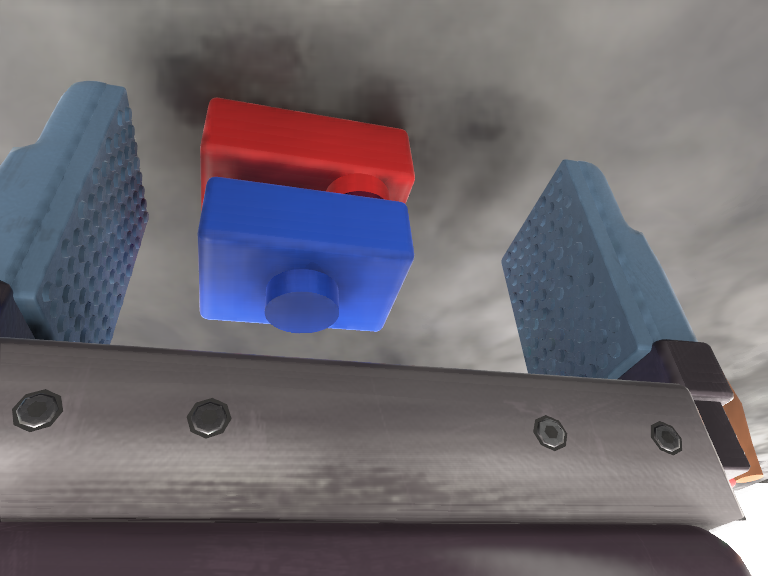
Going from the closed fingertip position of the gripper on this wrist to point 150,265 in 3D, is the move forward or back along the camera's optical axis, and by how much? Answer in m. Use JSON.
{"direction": "forward", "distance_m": 0.045}

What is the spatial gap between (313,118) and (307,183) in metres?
0.018

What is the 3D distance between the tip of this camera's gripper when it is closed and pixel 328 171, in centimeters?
0.8

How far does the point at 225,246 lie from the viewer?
105mm

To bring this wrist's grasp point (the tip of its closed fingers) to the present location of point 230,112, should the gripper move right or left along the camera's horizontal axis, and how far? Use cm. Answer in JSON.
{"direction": "left", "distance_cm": 2.7}

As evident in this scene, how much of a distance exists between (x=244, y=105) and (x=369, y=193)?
1.49 inches

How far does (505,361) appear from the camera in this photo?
24.7 centimetres

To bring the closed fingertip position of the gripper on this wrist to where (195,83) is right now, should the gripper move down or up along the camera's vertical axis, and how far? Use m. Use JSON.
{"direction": "up", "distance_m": 0.024}

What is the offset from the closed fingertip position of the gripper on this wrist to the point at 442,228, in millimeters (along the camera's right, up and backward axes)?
(27, -5, -42)

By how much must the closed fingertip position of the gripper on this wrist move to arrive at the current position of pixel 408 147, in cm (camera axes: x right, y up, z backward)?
(1.5, 1.1, -0.5)

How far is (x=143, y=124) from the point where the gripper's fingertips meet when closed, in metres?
0.054

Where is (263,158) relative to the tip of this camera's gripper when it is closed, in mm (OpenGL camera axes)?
(-18, 5, 10)

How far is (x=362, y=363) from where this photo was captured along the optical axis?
0.070m

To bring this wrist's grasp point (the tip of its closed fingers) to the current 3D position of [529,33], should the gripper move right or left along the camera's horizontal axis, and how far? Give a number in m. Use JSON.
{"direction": "right", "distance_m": 0.042}

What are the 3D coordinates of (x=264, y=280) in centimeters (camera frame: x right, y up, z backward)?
(-2.6, 0.2, -11.5)

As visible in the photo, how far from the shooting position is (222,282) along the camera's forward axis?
0.375 ft

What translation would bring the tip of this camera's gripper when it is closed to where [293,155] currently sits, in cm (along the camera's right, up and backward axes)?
(-1.2, 0.6, 0.8)

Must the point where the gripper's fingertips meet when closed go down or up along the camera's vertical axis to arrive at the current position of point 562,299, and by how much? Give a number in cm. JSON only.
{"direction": "down", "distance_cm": 2.7}

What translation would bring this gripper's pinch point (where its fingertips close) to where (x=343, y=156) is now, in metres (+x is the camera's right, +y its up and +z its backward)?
(-0.001, 0.007, 0.004)

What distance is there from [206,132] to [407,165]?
0.047 m
